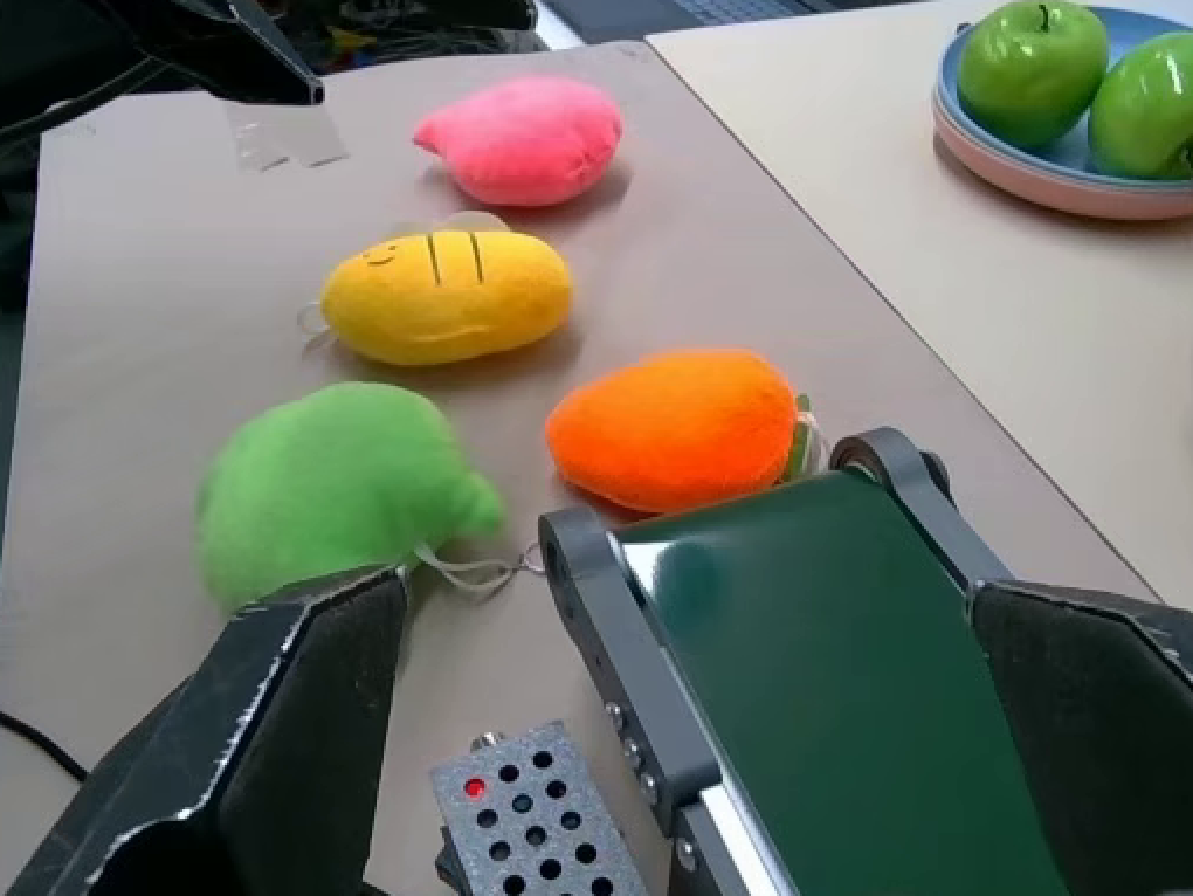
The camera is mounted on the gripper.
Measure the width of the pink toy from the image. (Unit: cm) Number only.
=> 9.7
